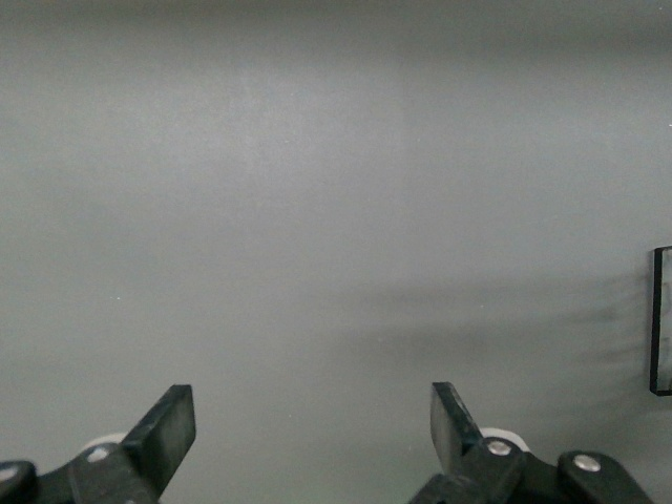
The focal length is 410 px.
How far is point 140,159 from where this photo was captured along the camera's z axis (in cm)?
56.4

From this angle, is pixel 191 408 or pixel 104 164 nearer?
pixel 191 408

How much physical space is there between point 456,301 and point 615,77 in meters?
0.372

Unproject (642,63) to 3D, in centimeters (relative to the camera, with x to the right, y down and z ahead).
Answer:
(40.6, -25.9, 54.1)

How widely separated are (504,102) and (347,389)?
18.47 inches

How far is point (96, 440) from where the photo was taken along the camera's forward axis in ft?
2.086

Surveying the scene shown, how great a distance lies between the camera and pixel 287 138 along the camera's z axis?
559 mm

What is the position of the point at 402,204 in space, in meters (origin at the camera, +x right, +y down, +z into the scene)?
(0.089, -0.074, 0.574)

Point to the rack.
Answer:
[662, 320]

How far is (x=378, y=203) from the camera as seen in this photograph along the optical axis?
574mm

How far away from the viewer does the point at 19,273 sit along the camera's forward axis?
1.942ft

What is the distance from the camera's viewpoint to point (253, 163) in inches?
22.25

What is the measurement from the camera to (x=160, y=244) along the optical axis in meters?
0.584

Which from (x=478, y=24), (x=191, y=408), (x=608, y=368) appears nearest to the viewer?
(x=191, y=408)

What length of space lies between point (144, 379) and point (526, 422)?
0.594 metres

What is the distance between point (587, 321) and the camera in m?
0.602

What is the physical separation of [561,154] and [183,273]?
562 millimetres

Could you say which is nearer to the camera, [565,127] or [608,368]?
[565,127]
